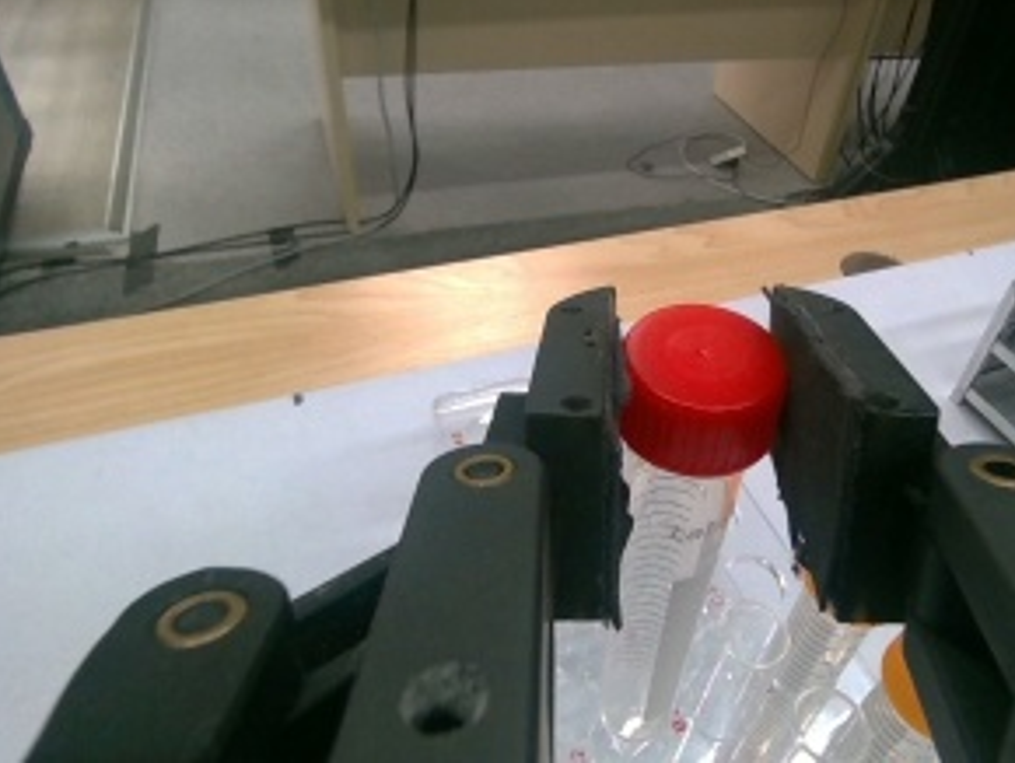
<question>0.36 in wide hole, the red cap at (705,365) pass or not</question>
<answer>No.</answer>
